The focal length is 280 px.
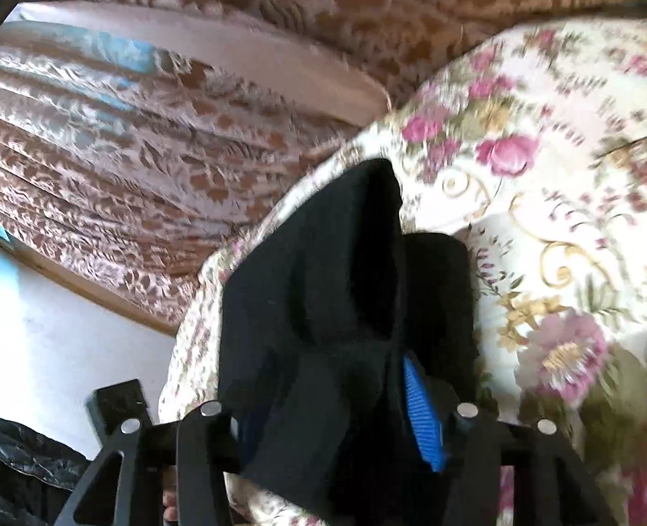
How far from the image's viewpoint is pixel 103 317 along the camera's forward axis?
63.24 inches

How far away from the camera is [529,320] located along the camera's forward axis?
5.38 inches

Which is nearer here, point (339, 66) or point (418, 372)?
point (418, 372)

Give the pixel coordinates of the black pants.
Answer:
(335,301)

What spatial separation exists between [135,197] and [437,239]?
2.365ft

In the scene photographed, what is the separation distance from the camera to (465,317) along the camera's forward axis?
166mm

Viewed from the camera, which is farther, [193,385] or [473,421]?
[193,385]

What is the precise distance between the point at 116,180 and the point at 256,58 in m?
0.489

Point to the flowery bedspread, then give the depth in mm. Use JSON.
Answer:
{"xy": [567, 253], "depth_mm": 130}

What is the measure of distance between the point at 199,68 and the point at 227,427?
0.537 m

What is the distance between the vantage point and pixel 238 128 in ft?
1.433

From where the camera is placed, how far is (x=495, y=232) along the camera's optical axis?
18.3 centimetres

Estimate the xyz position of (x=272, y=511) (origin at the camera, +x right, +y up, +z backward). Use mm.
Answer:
(-58, -255, -207)

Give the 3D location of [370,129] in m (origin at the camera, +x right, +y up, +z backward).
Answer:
(0.072, 0.213, -0.412)

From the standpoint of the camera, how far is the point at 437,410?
0.248ft

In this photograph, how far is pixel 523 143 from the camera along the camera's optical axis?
0.188 m

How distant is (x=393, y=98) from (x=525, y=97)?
0.209 meters

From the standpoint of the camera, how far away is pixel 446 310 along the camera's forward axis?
0.172 meters

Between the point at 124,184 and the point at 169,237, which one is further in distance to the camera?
the point at 169,237
